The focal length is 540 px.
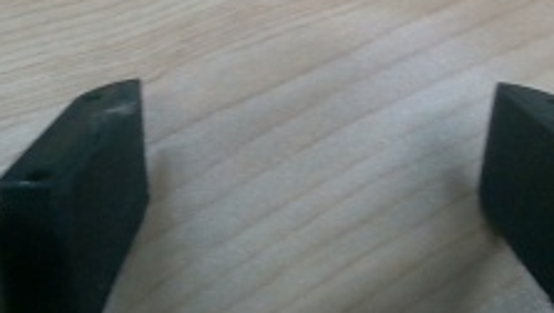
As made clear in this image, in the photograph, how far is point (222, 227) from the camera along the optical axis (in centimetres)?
10.3

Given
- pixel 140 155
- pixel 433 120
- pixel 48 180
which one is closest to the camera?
pixel 48 180

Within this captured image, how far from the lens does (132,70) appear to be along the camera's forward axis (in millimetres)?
116

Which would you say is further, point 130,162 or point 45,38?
point 45,38

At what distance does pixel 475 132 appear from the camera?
112 mm

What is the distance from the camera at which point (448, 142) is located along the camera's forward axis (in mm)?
111

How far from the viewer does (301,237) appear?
4.05 inches

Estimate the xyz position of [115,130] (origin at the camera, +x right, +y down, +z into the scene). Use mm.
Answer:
(-23, -4, 77)

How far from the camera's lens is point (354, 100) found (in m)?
0.115

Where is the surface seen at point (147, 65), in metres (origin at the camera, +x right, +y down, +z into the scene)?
(-0.028, -0.020, 0.117)

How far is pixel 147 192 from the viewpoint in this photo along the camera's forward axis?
4.05 inches

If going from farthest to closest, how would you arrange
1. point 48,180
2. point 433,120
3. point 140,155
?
point 433,120 → point 140,155 → point 48,180

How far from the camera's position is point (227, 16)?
122 millimetres

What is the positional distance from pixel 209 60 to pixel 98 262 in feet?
0.189

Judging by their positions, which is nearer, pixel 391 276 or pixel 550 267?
pixel 550 267

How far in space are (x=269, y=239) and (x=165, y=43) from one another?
0.164 feet

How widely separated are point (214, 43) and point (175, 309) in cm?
5.7

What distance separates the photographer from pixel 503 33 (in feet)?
0.400

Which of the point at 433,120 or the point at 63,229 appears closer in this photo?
the point at 63,229

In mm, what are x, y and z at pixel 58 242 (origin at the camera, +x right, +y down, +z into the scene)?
(-26, 10, 65)

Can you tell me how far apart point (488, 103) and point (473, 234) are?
0.096 feet

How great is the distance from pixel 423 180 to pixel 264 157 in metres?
0.032
